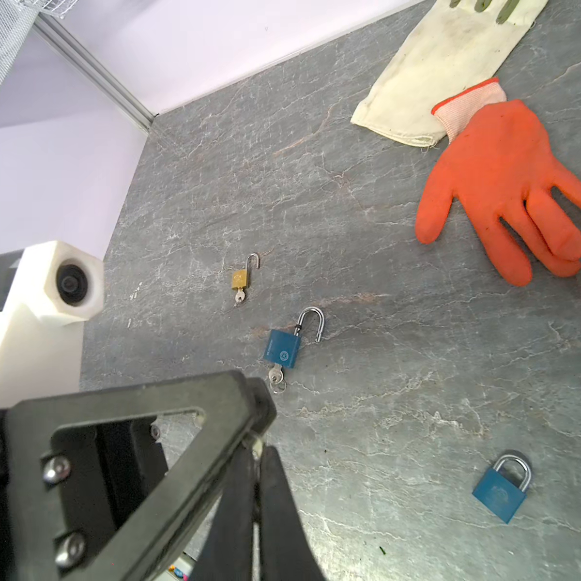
Would the small blue padlock at x=496, y=491 have to move rightward in the picture to reach its centre? Answer: no
To drag the small blue padlock at x=496, y=491 toward the middle of the image, which side of it do you hold, right or left? Answer: left
